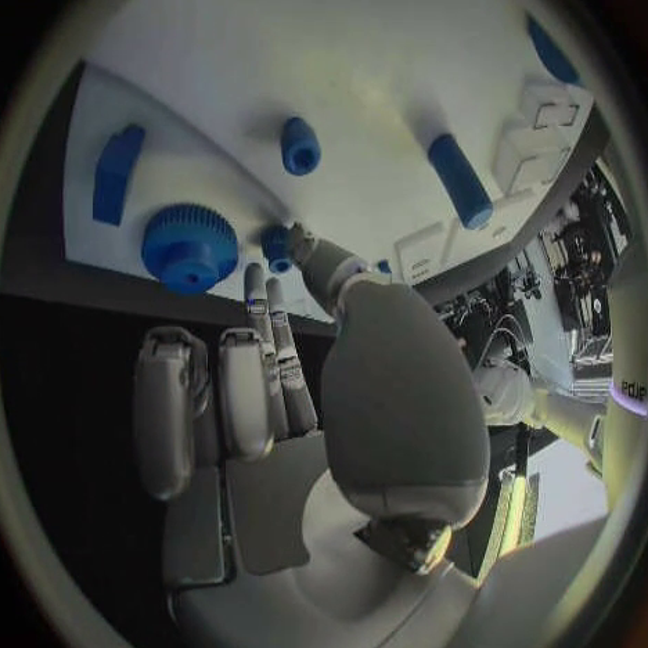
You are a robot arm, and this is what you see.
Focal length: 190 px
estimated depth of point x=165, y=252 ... 8 centimeters.
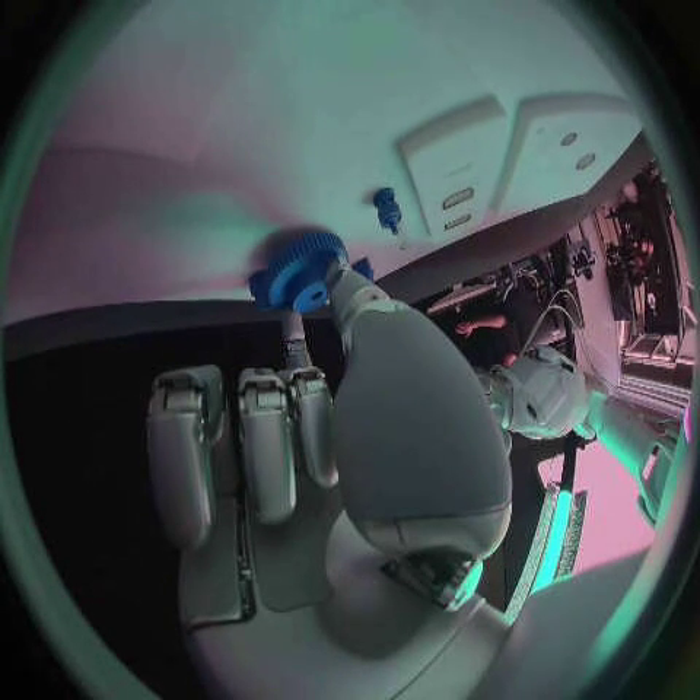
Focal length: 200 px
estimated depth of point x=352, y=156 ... 7 centimeters.
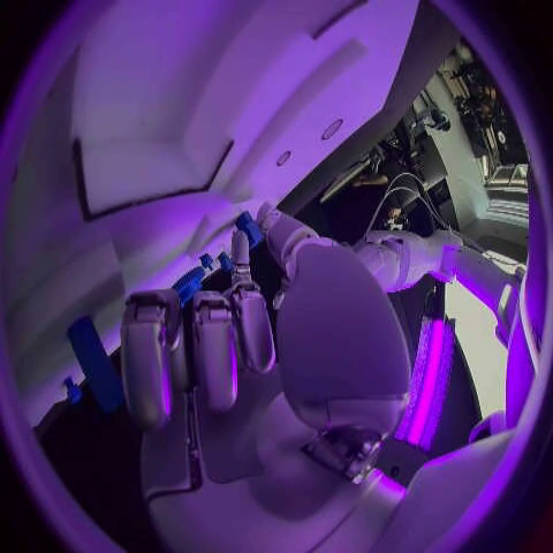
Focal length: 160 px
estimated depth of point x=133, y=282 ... 9 centimeters.
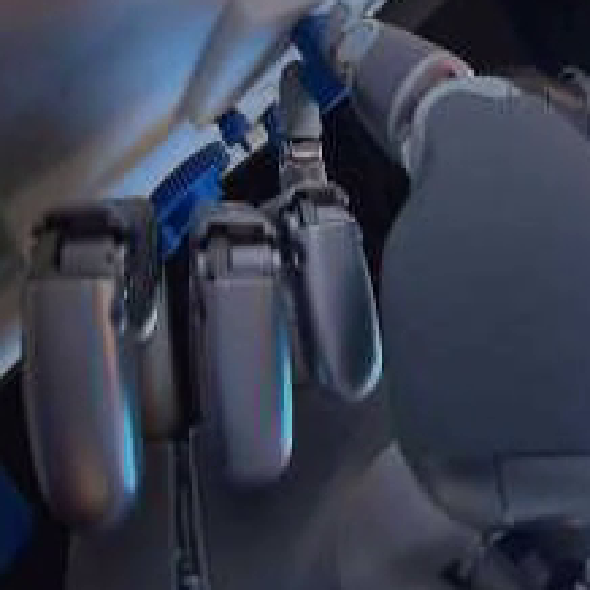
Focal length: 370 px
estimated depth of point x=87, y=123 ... 8 centimeters.
